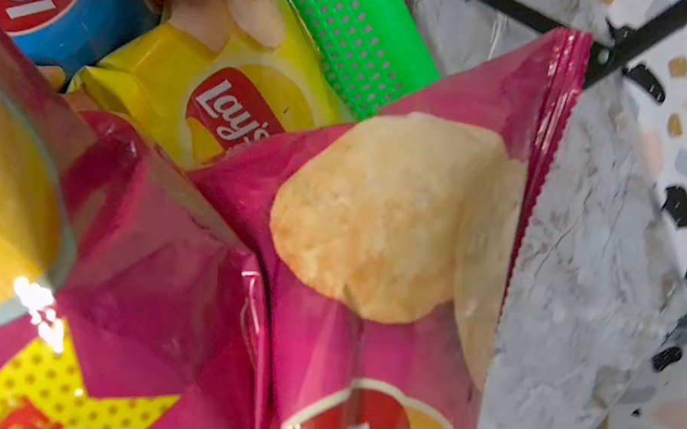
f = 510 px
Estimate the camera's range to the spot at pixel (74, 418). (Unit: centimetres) around 6.6 centimetres
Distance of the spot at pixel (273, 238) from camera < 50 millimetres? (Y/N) N
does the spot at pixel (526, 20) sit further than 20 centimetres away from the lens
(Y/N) Y
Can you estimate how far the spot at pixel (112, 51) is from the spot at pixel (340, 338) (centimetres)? around 24.2 centimetres
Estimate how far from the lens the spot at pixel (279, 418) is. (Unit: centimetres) around 8.0 centimetres
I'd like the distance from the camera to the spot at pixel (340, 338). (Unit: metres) around 0.082 metres
